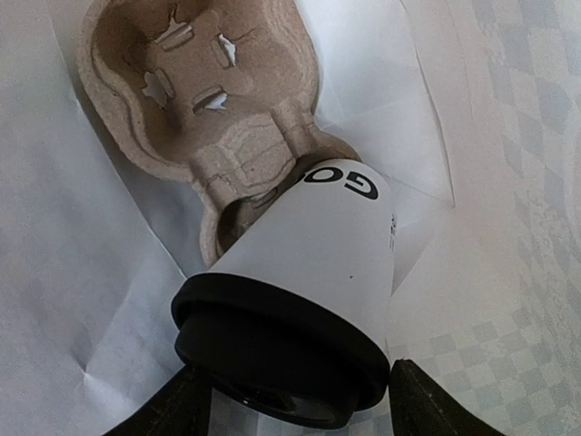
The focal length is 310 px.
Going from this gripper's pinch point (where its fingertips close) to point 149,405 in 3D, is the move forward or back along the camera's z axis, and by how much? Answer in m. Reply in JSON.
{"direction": "back", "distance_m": 0.028}

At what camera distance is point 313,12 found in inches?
5.88

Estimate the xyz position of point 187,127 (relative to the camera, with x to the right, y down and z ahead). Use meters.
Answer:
(-0.059, -0.048, 0.157)

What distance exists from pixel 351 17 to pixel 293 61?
0.053m

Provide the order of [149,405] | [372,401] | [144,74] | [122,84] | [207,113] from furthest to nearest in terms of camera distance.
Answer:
[207,113], [144,74], [122,84], [372,401], [149,405]

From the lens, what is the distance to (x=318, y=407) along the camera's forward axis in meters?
0.083

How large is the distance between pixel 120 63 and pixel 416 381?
0.176 m

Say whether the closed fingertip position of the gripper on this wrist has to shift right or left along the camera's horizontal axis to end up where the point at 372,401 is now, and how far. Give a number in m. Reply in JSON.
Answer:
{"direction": "right", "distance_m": 0.025}

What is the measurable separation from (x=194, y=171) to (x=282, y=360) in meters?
0.101

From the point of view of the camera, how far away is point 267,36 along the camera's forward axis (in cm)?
13.6

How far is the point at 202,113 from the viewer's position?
0.161 meters

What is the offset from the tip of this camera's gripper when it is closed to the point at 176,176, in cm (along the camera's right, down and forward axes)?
(-5.9, -7.4, 4.9)

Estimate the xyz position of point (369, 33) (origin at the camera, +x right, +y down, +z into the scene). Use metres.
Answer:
(0.045, -0.109, 0.158)

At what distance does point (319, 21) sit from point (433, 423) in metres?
0.190

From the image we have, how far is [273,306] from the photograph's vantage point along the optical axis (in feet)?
0.275

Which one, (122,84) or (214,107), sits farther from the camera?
(214,107)

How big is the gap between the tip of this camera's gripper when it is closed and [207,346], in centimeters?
3.3

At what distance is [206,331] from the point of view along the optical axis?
0.085 metres

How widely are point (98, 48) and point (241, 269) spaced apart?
0.372 feet

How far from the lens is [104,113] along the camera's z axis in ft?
0.376

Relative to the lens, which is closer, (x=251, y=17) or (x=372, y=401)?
(x=372, y=401)

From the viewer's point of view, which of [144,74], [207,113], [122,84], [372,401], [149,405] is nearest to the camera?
[149,405]

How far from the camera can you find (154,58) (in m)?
0.143

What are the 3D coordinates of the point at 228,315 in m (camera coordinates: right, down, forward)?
(-0.020, 0.029, 0.087)

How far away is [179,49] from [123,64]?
0.035 meters

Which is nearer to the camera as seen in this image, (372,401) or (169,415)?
(169,415)

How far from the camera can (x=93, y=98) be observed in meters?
0.109
